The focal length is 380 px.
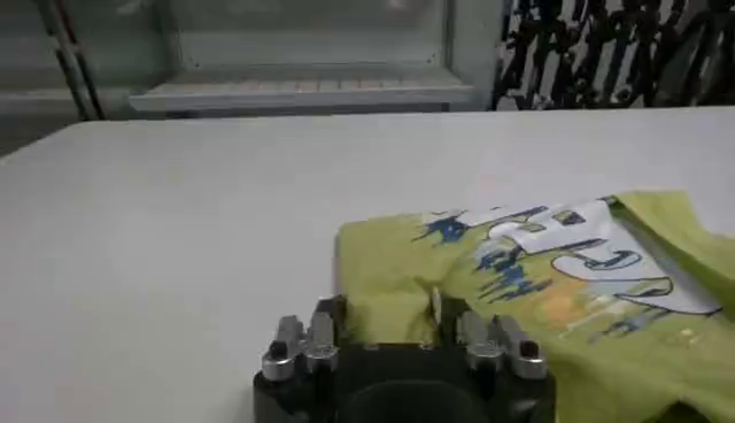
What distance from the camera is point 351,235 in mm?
287

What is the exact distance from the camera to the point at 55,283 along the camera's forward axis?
25.3 centimetres

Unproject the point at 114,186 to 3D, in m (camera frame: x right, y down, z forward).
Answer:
(-0.257, -0.030, 0.380)

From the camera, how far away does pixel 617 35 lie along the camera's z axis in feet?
3.685

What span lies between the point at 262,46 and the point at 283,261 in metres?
1.174

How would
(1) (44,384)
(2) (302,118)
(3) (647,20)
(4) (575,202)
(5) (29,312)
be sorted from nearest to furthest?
(1) (44,384) → (5) (29,312) → (4) (575,202) → (2) (302,118) → (3) (647,20)

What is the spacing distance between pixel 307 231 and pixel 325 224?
0.057 feet

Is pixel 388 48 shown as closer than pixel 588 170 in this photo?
No

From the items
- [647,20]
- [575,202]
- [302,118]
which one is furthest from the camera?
[647,20]

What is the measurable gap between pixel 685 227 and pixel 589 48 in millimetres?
1023

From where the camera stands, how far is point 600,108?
1189mm

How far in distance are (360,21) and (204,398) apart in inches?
50.27

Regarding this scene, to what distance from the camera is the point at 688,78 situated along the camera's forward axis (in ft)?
3.982

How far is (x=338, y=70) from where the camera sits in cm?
122.3

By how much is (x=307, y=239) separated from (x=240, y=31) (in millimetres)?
1166

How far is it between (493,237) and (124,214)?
313 mm

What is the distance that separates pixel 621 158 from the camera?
0.438 metres

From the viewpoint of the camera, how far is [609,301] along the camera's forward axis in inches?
8.88

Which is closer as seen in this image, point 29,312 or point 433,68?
point 29,312

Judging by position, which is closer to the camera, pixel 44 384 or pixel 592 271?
pixel 44 384

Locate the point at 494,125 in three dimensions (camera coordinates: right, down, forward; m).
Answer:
(0.176, -0.127, 0.530)

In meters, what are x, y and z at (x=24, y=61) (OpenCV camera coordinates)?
(-1.045, -0.470, 1.147)

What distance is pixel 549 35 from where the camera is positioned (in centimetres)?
105.8
